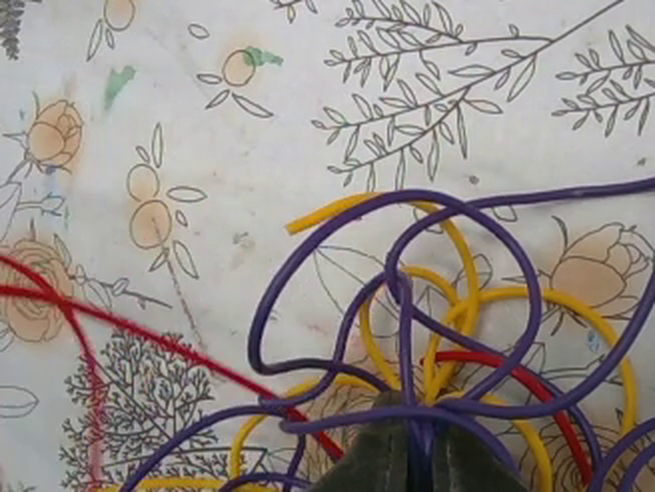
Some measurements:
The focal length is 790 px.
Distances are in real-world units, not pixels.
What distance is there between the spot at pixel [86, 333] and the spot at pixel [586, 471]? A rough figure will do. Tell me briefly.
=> Approximately 13 centimeters.
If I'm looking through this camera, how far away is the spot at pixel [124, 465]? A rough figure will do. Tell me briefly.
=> 19 centimeters or so.
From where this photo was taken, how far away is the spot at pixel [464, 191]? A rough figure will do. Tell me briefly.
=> Around 15 centimeters.
